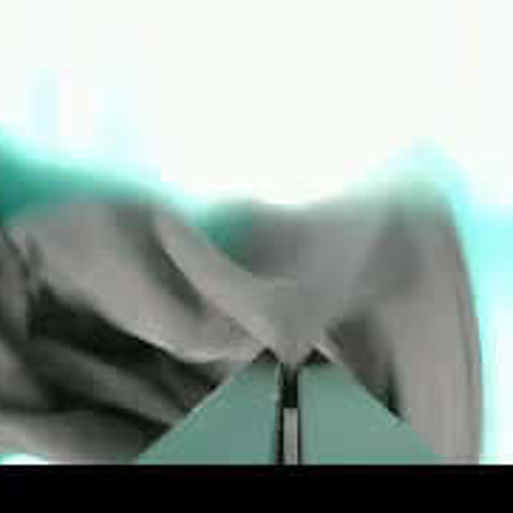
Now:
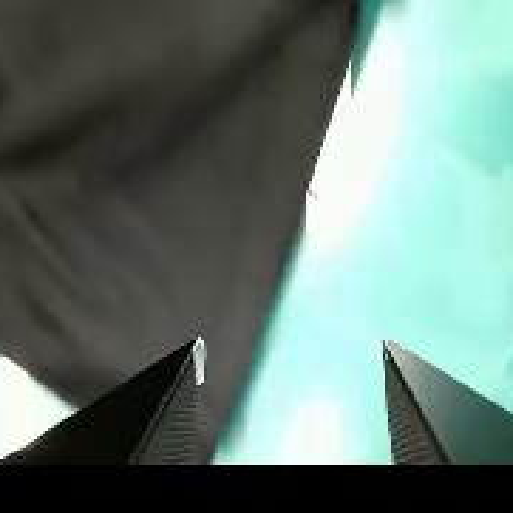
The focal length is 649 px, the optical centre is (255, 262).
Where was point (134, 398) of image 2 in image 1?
on the gripper
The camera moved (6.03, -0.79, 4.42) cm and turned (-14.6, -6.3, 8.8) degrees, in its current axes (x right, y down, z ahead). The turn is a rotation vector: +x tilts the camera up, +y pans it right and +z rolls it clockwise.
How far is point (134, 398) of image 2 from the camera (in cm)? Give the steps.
Match in image 1: it moves with the camera, so can't triangulate
Estimated depth ≈ 12.7 cm
